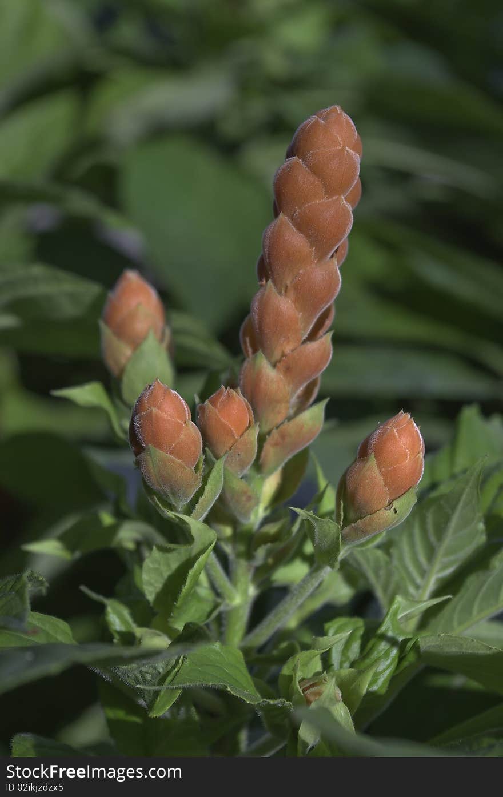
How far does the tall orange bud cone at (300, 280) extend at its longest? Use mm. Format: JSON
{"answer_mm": 108}
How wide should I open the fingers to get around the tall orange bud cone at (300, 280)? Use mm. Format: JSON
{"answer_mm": 24}
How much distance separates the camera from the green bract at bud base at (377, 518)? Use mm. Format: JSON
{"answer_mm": 366}
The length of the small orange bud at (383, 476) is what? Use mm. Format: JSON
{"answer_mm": 37}
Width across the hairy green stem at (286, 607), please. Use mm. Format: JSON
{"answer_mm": 5}
